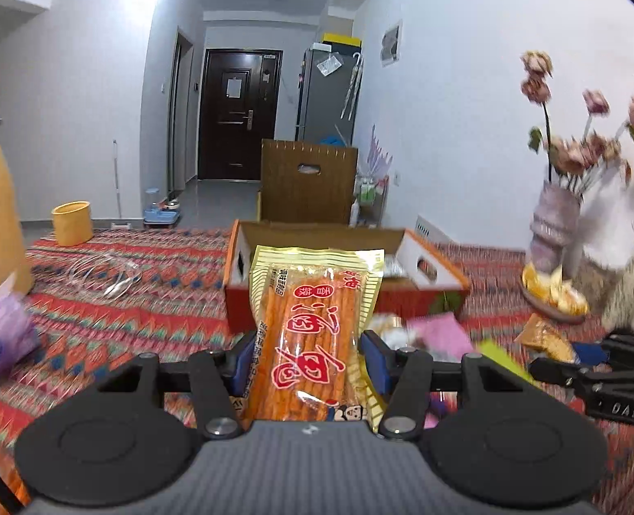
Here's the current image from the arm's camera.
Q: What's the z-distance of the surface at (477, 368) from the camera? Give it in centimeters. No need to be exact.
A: The depth is 8 cm.
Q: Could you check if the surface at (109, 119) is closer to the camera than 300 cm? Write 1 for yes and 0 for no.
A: 1
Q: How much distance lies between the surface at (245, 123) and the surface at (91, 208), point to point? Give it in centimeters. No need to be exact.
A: I get 273 cm.
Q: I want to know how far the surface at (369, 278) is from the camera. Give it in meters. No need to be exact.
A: 0.20 m from the camera.
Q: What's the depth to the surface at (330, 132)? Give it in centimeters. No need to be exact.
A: 289 cm or so.
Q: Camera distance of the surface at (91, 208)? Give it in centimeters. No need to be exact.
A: Around 231 cm.
